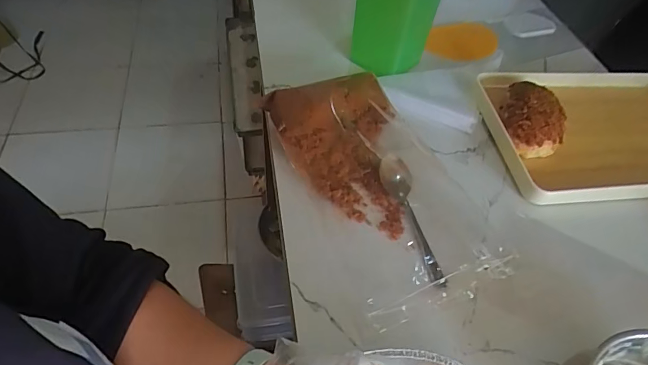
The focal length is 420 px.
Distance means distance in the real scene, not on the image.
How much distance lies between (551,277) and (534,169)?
0.161m

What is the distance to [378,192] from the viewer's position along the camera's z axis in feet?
1.693

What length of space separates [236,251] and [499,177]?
1037 mm

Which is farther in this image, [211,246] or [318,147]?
[211,246]

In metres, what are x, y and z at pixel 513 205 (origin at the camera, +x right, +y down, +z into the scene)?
(0.239, 0.029, 0.526)

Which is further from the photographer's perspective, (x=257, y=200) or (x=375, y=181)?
(x=257, y=200)

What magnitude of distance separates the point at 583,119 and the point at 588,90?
0.086 meters

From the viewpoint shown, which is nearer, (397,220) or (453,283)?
(453,283)

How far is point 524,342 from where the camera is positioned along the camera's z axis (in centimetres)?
41.9

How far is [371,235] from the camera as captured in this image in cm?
48.5

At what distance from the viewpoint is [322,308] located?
16.74 inches

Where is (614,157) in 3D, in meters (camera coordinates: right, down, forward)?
(0.400, -0.034, 0.576)

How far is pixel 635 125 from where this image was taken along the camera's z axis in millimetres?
595

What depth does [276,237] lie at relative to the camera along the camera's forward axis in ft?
3.021

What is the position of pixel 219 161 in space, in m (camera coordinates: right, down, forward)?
(-0.445, -0.088, 1.780)

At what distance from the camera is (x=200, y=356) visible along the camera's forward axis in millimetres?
273

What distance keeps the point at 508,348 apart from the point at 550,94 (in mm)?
367

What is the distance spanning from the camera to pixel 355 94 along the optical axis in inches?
21.36

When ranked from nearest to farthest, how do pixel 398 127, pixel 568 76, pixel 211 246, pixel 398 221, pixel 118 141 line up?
pixel 398 221
pixel 398 127
pixel 568 76
pixel 211 246
pixel 118 141

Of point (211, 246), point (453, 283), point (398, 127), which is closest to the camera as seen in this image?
point (453, 283)

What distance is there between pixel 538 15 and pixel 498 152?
1.335 ft

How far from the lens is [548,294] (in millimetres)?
449

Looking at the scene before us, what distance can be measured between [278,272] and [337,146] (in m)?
0.625
